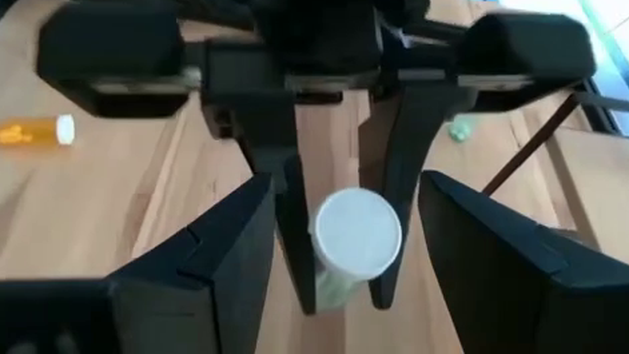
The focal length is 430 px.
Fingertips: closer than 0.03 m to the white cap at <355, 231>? yep
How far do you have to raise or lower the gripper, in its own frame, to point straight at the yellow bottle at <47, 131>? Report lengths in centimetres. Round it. down: 9
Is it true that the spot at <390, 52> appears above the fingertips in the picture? yep
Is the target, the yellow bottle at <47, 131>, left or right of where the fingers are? left
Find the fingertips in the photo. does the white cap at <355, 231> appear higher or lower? lower
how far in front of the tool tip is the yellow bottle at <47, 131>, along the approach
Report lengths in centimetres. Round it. 26
